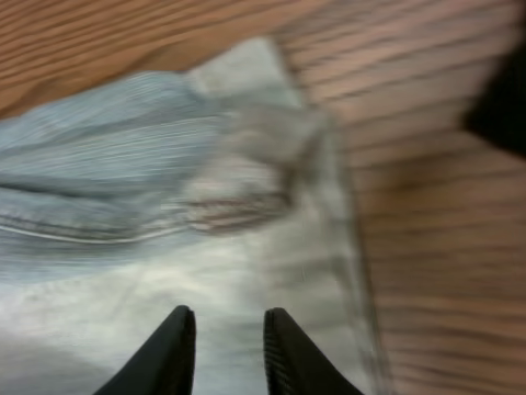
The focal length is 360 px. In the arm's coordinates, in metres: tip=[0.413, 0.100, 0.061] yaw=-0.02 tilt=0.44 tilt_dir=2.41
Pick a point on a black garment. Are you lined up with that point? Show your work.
Black garment: pixel (524, 115)
Going straight down, the gripper lands at: (280, 252)
Gap right in the image ≈ 0.080 m
Gap up in the image ≈ 0.058 m
Image right, in the arm's axes = (cos(yaw), sin(yaw)) = (cos(-0.02), sin(-0.02)) = (1.000, -0.020)
Image up, in the arm's axes = (-sin(yaw), cos(yaw)) = (0.020, 1.000)
Move = gap right × image right + gap up × image up = 0.080 × (1.000, -0.020) + 0.058 × (0.020, 1.000) = (0.081, 0.056) m
Goal = tip + move = (0.413, 0.100) + (0.081, 0.056) = (0.494, 0.156) m
Distance to move = √(0.081² + 0.056²) = 0.098 m
Lined up (within 0.02 m)? 0.098 ≥ 0.02, so no
